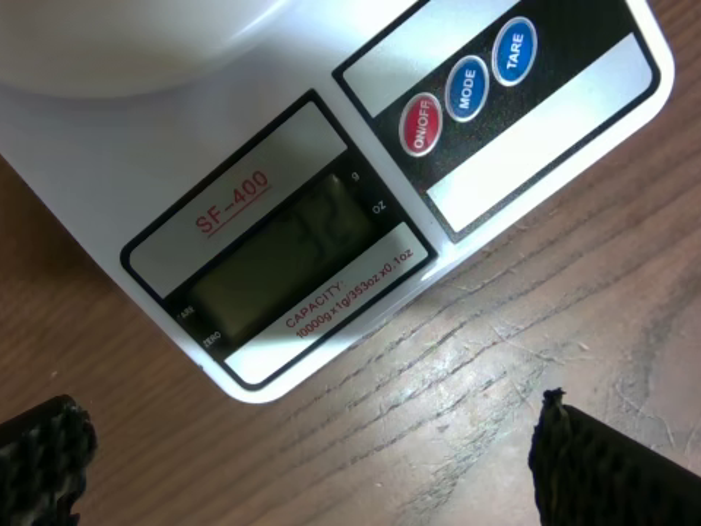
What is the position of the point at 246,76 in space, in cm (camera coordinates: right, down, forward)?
(-2.6, -4.6, 11.5)

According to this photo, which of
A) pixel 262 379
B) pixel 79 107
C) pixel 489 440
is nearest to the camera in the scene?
pixel 79 107

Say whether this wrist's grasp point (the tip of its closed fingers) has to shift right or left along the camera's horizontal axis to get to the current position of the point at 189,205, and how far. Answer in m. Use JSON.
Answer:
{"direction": "left", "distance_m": 0.034}

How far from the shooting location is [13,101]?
0.11m

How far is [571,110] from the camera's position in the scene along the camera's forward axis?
0.13 metres

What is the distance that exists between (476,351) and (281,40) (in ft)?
0.36

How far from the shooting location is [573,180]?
14.9 cm

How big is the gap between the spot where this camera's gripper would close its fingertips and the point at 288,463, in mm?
77

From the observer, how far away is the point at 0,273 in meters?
0.14

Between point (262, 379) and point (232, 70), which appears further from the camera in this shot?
point (262, 379)

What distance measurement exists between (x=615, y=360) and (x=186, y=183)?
145 mm

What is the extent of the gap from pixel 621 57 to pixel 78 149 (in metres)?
0.14

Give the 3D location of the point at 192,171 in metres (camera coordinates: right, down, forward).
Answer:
(-0.041, -0.023, 0.119)

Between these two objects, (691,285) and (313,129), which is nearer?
(313,129)

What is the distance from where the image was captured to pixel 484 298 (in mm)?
154

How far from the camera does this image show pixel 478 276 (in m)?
0.15

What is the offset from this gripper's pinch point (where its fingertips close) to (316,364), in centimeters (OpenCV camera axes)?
(-0.3, -0.4, 4.5)

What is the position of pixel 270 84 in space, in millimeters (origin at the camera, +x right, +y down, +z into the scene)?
(-20, -44, 116)

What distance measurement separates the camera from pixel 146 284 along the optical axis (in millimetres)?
125

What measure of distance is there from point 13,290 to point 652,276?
0.20m

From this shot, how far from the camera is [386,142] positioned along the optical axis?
0.406 ft

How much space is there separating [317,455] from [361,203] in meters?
0.09

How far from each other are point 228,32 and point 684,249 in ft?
0.49

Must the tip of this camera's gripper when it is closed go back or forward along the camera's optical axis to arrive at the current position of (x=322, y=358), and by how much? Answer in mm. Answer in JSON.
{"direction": "forward", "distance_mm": 44}

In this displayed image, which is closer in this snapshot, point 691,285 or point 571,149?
point 571,149

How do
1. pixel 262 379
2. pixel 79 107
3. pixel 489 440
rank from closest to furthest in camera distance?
pixel 79 107, pixel 262 379, pixel 489 440

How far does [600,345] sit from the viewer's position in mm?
159
